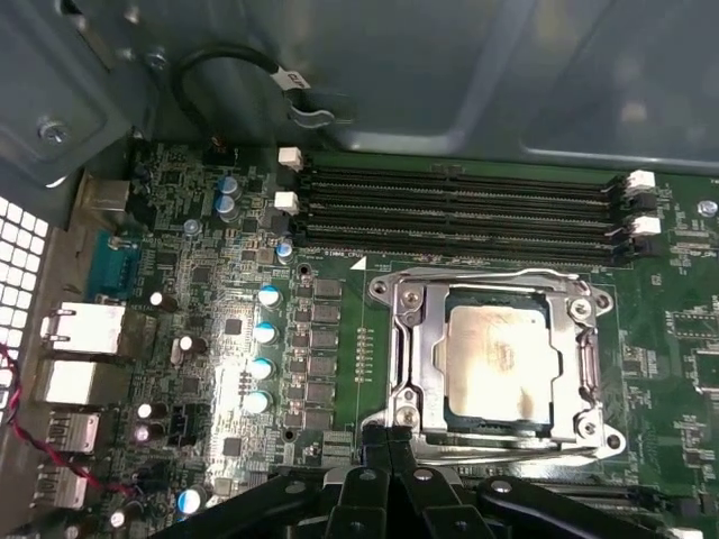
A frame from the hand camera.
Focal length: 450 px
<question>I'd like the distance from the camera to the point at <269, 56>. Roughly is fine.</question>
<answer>0.15 meters.</answer>
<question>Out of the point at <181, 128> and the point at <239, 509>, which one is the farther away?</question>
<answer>The point at <181, 128>.</answer>
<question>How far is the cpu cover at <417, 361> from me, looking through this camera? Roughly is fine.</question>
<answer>0.17 meters.</answer>
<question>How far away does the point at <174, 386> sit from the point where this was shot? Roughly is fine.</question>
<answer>0.17 meters.</answer>
